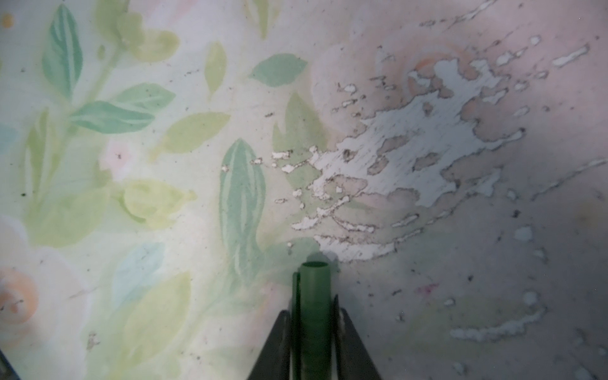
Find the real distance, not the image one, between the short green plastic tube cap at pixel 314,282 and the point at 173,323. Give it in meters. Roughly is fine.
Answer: Looks like 0.07 meters.
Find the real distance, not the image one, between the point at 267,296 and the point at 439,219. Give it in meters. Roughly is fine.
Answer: Looks like 0.09 meters.
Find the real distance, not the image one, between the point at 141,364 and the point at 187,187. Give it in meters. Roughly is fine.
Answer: Looks like 0.08 meters.
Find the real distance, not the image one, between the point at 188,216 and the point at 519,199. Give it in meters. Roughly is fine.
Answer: Looks like 0.15 meters.
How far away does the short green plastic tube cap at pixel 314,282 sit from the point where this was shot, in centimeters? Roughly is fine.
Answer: About 9 centimeters from the camera.
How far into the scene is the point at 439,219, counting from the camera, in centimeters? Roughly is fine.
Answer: 10 centimeters from the camera.
